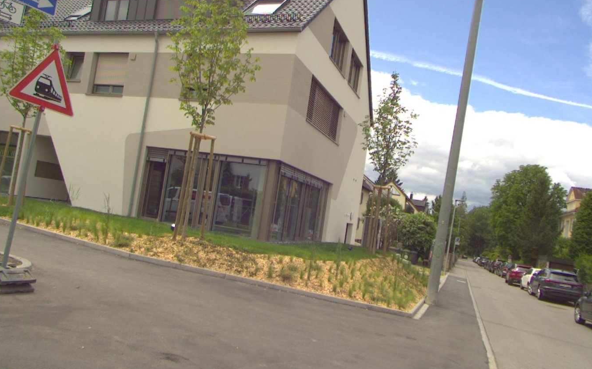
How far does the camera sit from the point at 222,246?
9839 mm

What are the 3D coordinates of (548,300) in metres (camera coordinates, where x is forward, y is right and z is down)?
(23.25, 13.47, 5.96)

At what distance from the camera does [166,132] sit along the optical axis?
16.1 m

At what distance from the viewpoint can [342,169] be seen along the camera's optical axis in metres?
21.5

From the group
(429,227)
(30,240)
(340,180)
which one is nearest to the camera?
(30,240)

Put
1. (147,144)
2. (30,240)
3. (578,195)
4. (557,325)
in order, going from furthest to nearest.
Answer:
(578,195), (147,144), (557,325), (30,240)

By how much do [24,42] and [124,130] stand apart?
15.7 feet

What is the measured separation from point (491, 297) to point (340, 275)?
454 inches

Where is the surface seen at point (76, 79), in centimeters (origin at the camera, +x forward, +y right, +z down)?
(1849, -933, -430)

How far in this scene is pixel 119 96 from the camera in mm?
17105

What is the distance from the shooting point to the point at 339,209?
72.0 feet

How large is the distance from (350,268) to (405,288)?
1.72 metres

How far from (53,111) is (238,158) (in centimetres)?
964

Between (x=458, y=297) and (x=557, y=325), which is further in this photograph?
(x=458, y=297)

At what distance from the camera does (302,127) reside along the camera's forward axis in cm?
1590

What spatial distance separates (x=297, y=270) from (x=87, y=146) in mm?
12013

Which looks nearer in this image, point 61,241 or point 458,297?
point 61,241

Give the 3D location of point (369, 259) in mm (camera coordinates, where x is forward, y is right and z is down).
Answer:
(13327, 2268, 2208)

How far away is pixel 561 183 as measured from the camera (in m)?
66.4

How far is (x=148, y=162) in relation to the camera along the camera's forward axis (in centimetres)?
1654

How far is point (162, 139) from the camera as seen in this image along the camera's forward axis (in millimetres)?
16191

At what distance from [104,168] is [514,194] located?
64.2m

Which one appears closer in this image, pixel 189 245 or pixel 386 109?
pixel 189 245
